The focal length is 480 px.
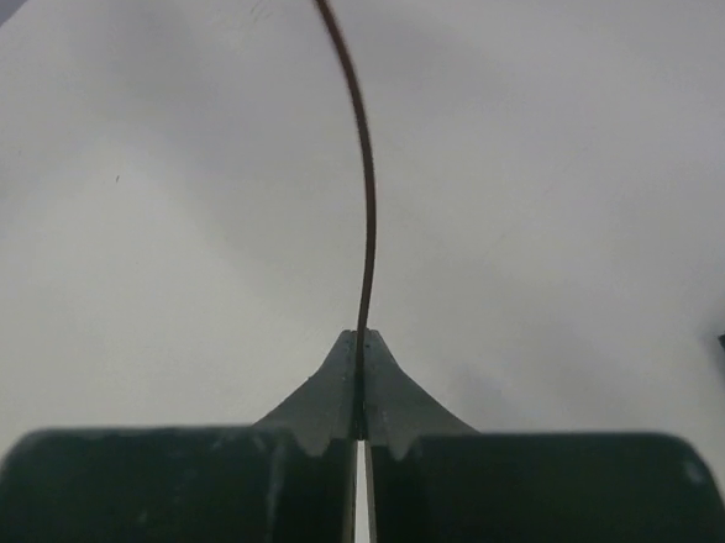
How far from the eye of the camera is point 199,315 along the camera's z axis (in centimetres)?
36.9

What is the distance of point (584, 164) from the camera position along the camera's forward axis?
0.33 meters

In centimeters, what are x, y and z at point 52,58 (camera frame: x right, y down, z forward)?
(-32.5, -22.3, 50.7)

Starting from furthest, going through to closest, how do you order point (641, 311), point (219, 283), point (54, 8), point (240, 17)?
point (54, 8)
point (240, 17)
point (219, 283)
point (641, 311)

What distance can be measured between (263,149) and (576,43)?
256 millimetres

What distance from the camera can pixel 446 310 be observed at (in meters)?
0.33

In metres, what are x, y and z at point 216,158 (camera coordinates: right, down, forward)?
(-0.124, -0.096, 0.412)

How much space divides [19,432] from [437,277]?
349 millimetres

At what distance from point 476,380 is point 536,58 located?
0.25 metres

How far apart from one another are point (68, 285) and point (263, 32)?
0.28m

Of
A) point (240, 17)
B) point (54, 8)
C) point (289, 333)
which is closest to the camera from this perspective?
point (289, 333)

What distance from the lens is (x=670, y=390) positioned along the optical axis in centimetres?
27.8

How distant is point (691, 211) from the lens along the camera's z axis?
0.31 meters

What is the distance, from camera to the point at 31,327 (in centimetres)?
40.4

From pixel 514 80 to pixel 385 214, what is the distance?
0.466 ft

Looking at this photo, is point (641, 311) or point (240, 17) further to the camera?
point (240, 17)

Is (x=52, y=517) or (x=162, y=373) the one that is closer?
(x=52, y=517)

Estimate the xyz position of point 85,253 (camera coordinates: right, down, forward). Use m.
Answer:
(-0.239, -0.015, 0.414)

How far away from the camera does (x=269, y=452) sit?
0.106 ft

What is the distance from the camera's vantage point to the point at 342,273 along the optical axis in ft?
1.15

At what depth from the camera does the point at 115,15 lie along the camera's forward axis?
50.5 cm

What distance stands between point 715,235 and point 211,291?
348 millimetres

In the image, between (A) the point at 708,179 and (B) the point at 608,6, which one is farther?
(B) the point at 608,6
